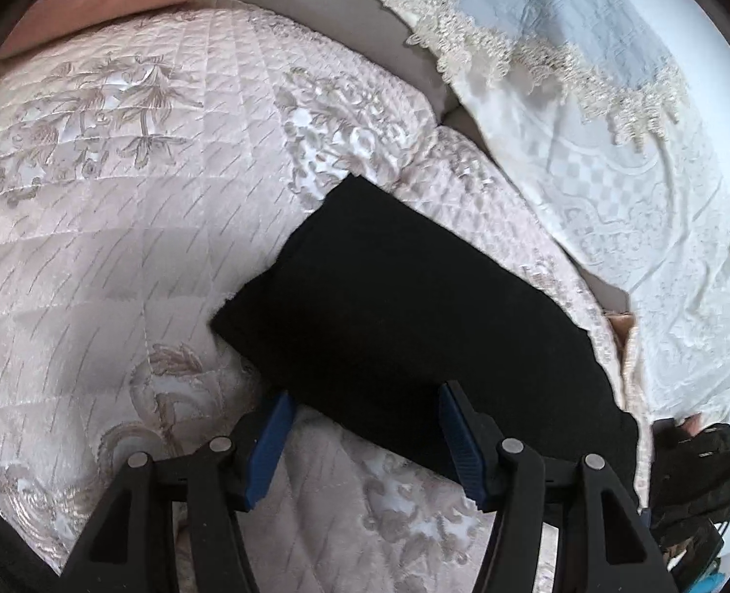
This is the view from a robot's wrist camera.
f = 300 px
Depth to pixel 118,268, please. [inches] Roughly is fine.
Maybe 3 in.
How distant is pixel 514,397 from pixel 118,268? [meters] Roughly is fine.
It comes to 0.22 m.
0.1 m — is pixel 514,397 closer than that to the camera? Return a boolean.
false
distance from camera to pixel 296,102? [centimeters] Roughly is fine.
The depth is 20 cm.
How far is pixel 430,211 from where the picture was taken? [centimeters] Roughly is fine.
The depth is 24 cm.
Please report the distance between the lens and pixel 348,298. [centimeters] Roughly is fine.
Close to 14 cm.
